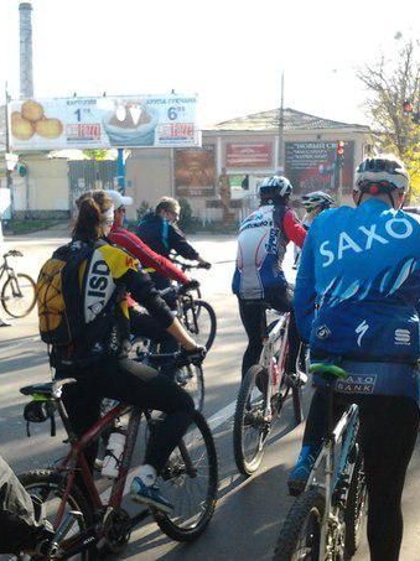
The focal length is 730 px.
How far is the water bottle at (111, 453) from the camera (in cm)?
339.1
